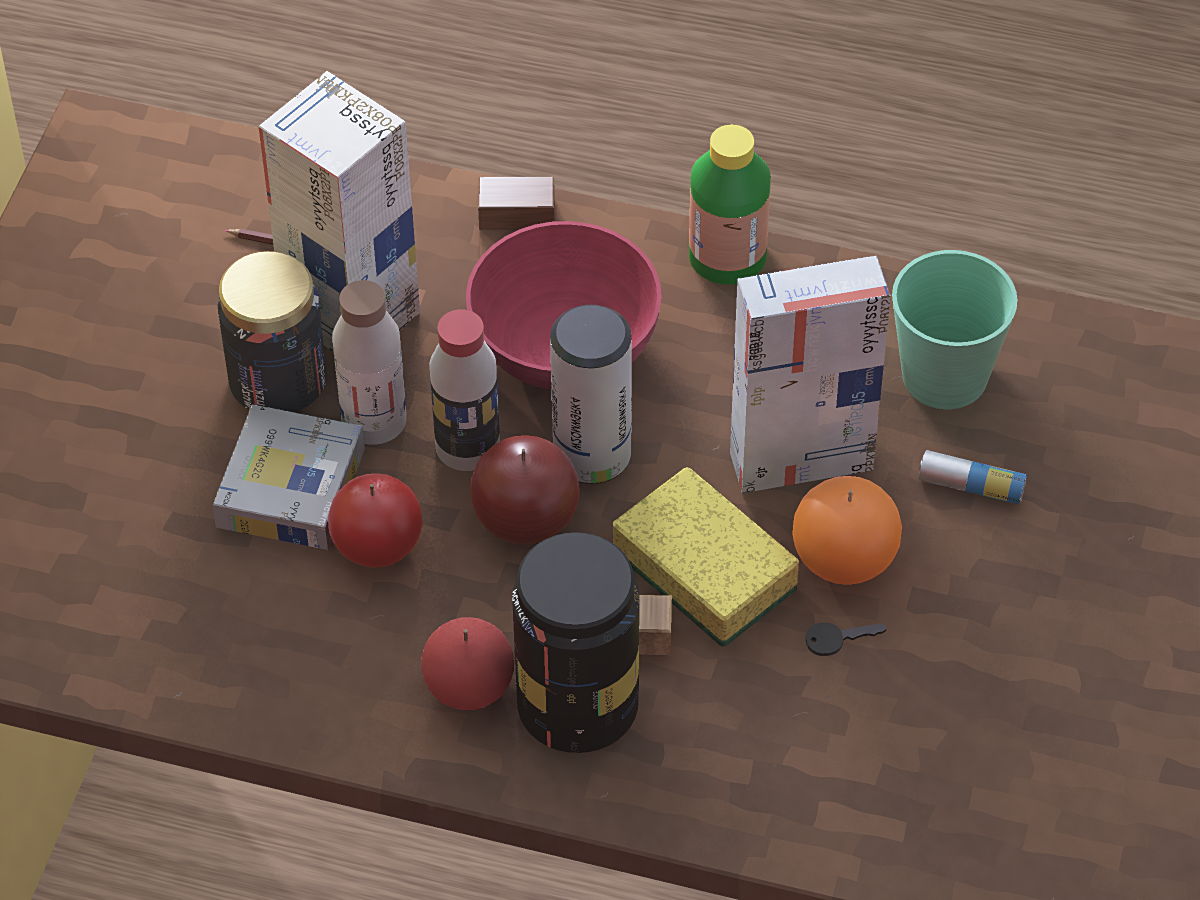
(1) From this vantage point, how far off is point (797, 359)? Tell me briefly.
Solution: Depth: 214 cm.
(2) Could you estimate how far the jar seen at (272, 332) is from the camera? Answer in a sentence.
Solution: The camera is 221 cm from the jar seen at (272, 332).
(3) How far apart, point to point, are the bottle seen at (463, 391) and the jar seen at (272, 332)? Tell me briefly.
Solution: Around 14 cm, point to point.
